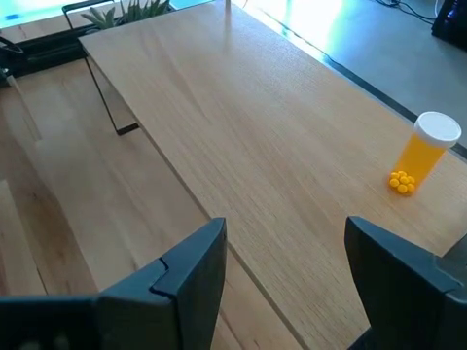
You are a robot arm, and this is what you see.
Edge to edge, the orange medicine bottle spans 1 inch.
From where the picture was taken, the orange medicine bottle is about 7 inches away.
